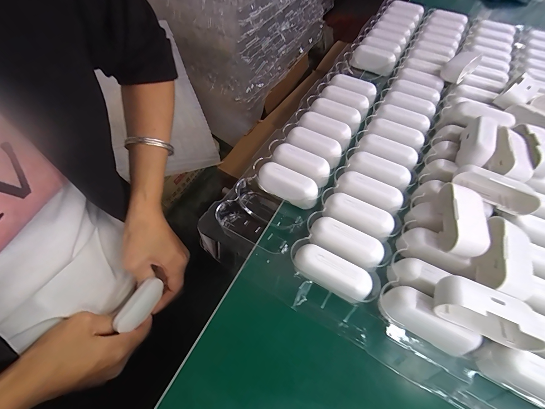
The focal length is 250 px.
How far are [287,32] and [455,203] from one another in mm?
877

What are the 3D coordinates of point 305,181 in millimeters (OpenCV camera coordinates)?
(32, -22, 246)

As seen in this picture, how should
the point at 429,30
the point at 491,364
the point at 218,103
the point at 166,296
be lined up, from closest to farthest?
the point at 491,364, the point at 166,296, the point at 429,30, the point at 218,103

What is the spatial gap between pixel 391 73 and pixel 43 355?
0.51 meters

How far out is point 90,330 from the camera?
0.26 meters

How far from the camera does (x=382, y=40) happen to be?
39.2 cm

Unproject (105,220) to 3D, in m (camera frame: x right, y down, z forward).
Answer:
(-0.214, 0.020, 0.326)

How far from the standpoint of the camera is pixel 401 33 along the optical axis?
405 mm

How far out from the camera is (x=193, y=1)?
25.70 inches

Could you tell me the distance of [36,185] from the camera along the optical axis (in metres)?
0.19

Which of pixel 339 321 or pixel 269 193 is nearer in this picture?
pixel 339 321

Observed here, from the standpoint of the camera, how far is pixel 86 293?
0.28 m

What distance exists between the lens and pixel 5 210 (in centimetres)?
17.6

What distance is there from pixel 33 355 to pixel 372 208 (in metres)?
0.33

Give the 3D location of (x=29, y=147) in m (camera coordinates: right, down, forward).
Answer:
(-0.168, -0.039, 0.176)

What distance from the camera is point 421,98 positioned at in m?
0.31

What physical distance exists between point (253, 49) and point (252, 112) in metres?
0.20

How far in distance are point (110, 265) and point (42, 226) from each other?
0.09m

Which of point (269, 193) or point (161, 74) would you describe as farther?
point (161, 74)

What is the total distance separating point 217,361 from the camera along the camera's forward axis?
193 millimetres

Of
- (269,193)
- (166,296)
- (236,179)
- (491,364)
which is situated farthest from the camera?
(236,179)

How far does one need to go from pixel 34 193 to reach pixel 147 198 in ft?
0.40

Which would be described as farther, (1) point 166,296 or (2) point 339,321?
(1) point 166,296
